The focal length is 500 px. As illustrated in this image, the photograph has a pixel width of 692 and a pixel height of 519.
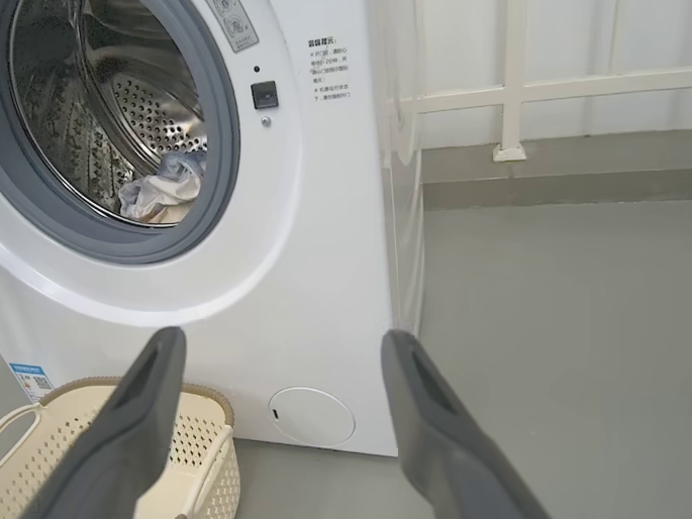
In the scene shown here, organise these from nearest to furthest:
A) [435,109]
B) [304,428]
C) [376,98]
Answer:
[376,98] → [304,428] → [435,109]

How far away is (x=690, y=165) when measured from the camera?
3.525ft

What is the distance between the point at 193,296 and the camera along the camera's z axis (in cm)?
53.8

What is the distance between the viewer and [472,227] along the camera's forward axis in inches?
44.63

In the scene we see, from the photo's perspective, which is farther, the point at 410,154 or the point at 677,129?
the point at 677,129

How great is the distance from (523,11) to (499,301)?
0.567 m

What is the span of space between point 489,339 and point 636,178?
560 millimetres

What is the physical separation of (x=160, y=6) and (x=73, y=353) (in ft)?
1.485

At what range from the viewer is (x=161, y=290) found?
0.543 m

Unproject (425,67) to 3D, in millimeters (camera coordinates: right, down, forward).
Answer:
(166, -409, 1087)

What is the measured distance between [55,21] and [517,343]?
2.630 ft

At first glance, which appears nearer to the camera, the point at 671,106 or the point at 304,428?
the point at 304,428

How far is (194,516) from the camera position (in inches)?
16.60

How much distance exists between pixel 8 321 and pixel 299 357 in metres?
0.402

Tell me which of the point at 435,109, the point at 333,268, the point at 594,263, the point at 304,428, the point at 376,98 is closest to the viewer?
the point at 376,98

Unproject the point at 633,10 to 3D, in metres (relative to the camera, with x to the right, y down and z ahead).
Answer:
(0.556, -0.485, 1.038)

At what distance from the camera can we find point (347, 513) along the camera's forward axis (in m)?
0.552

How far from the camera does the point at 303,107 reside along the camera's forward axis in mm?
394

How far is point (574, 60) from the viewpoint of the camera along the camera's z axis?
108.9cm

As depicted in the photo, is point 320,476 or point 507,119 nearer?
point 320,476

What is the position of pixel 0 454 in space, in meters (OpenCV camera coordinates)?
(-0.459, 0.264, 0.596)

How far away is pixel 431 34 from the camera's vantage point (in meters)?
1.046

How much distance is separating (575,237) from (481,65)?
0.400 metres
